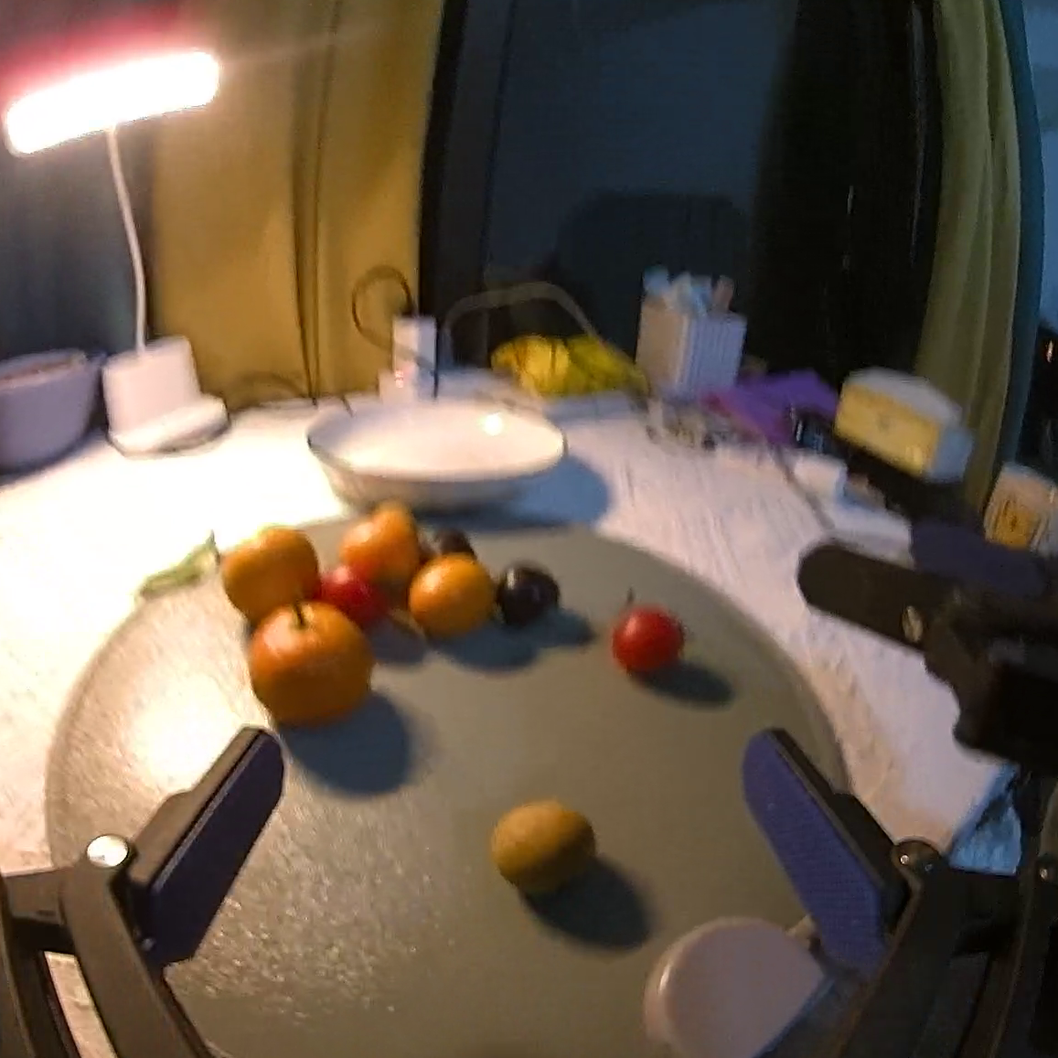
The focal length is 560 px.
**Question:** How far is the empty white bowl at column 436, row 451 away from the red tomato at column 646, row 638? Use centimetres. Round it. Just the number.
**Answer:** 25

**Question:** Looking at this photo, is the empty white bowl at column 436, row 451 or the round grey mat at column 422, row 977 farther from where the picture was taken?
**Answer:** empty white bowl

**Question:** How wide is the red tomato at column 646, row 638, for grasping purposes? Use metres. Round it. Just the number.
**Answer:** 0.03

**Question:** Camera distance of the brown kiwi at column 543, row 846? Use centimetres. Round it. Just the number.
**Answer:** 13

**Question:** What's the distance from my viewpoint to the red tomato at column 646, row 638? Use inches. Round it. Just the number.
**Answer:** 8

